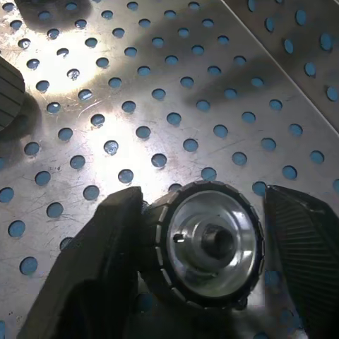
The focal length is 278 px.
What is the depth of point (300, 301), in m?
0.08
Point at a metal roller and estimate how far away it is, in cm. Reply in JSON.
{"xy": [212, 244], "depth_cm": 7.9}
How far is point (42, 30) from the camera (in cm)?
13.7
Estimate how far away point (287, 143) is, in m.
0.12
